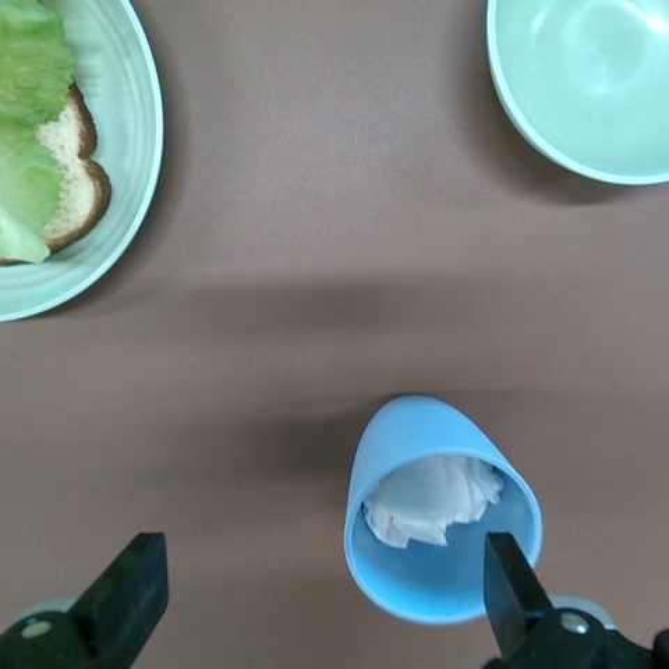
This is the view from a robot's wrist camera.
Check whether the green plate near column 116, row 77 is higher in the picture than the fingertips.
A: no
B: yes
B
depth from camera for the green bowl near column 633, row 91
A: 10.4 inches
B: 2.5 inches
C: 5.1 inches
A
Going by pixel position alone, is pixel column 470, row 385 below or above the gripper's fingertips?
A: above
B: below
A
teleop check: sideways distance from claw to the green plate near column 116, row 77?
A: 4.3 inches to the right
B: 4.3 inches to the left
B
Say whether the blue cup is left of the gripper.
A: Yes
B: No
B
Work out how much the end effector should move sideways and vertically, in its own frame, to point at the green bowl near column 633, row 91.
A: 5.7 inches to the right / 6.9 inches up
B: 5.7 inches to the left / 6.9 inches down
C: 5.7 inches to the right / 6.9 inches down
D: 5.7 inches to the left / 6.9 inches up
A
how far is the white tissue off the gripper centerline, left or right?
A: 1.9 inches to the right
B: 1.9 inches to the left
A
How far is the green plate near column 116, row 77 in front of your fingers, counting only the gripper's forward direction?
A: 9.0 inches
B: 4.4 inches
B
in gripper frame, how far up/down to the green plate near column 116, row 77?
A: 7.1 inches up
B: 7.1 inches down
A
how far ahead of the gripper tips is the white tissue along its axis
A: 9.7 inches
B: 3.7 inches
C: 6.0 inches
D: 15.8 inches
B
